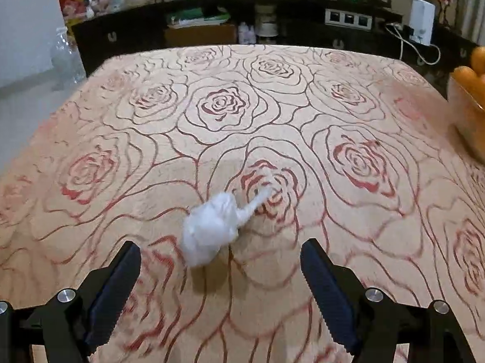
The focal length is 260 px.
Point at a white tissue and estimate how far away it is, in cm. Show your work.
Pixel: (212, 225)
Opposite edges: (206, 202), (237, 236)
Span in pixels = sqrt((237 - 206)**2 + (236 - 202)**2) = 46 px
Actual span ~ 2.6 cm
Depth = focal length * actual span / span in pixels = 260 * 2.6 / 46 = 14.7 cm
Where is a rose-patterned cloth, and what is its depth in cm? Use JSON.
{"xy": [219, 353], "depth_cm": 11.5}
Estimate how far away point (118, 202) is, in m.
0.20
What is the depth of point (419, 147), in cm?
21.7
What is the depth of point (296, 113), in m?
0.27
